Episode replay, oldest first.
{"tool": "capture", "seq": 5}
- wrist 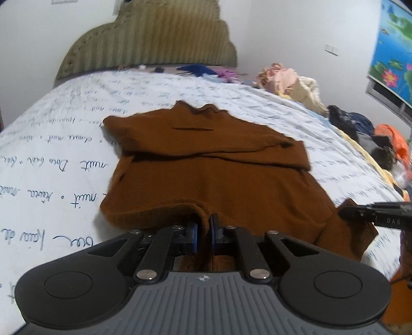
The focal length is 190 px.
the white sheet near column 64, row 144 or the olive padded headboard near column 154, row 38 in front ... The white sheet.
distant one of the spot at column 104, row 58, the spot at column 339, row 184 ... The spot at column 104, row 58.
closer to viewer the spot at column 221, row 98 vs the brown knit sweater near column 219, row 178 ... The brown knit sweater near column 219, row 178.
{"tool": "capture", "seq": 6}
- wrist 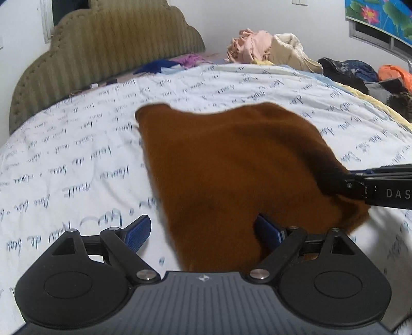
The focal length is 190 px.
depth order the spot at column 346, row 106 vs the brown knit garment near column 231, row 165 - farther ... The spot at column 346, row 106.
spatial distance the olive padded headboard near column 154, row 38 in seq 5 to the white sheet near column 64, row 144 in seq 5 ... 130.8 cm.
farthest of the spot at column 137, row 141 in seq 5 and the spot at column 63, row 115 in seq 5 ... The spot at column 63, row 115 in seq 5.
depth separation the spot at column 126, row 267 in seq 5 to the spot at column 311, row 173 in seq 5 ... 32.8 cm.
